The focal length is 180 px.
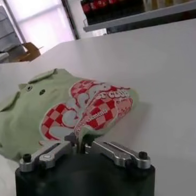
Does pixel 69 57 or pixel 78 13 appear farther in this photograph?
pixel 78 13

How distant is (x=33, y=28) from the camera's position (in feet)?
8.507

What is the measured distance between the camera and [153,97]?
0.293 m

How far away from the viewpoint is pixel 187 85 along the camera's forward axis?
292mm

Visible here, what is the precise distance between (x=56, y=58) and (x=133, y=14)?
0.669 meters

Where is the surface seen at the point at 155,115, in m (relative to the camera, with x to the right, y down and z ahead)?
(0.079, 0.025, 0.259)

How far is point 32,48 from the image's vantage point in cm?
271.5

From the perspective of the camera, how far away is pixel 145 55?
0.423 metres

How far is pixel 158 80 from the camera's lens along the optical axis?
0.328 meters

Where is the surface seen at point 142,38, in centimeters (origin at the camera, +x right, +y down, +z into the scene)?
(12.1, -16.5, 51.0)

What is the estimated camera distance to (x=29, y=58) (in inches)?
104.79

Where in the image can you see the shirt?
(36, 110)

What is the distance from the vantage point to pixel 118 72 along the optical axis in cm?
39.7

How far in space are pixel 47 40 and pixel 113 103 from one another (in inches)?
103.83

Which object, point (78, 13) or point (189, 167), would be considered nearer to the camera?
point (189, 167)

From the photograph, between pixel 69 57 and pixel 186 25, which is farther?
pixel 69 57

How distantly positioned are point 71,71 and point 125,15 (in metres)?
0.801

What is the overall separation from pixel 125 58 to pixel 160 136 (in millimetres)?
259
